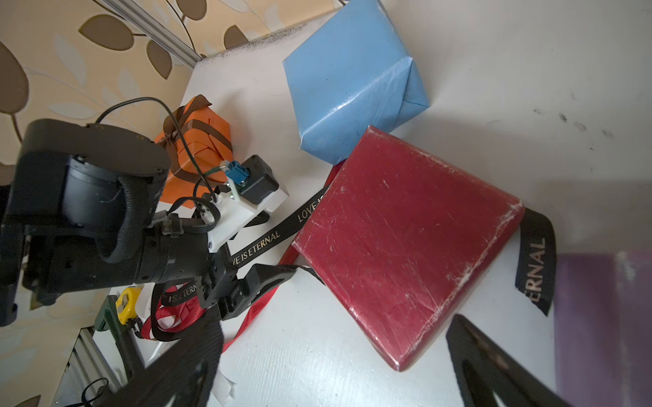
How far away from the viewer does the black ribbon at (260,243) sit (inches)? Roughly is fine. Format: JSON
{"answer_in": 14}
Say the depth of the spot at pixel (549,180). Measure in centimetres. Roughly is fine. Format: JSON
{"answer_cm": 20}
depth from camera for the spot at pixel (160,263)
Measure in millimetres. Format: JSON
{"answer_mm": 216}
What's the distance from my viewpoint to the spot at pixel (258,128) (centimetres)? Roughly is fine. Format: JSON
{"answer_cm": 42}
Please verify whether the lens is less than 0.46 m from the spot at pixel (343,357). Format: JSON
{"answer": true}
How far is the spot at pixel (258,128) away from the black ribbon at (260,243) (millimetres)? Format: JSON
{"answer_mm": 204}
